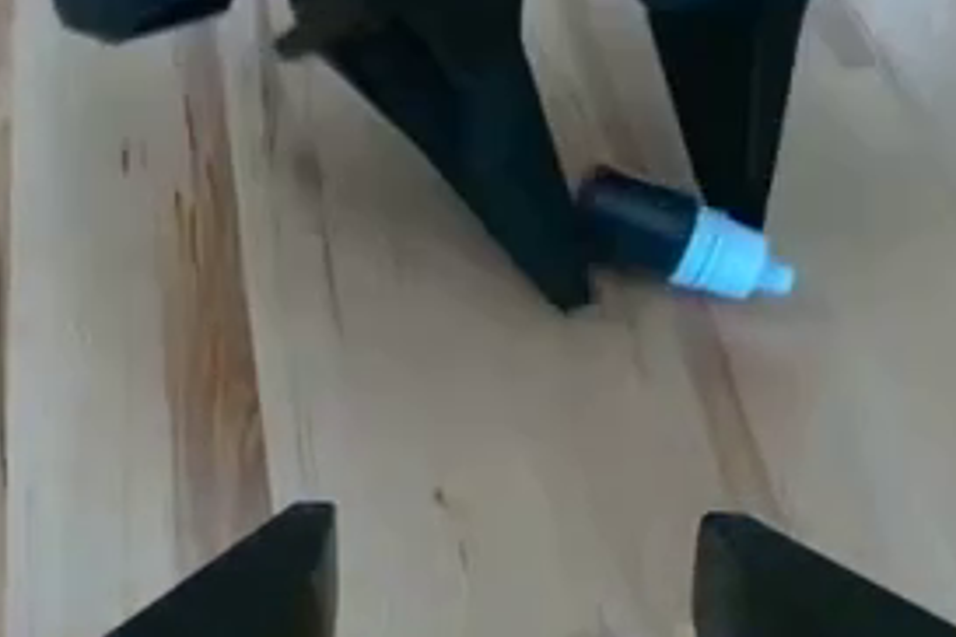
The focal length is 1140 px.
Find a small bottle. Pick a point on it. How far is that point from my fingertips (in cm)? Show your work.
Where the fingertips would meet: pixel (540, 569), depth ≈ 11.0 cm
Small bottle: pixel (663, 236), depth ≈ 24.6 cm
Ahead = object depth - fingertip depth = 24.6 - 11.0 = 13.6 cm
Right of the fingertips ≈ 3.9 cm
Down from the fingertips ≈ -4.8 cm
Straight-line distance = √(ahead² + right² + down²) = √(13.6² + 3.9² + (-4.8)²) = 14.9 cm
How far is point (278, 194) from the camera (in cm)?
25.3
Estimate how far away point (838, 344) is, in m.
0.26
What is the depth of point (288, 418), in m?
0.22
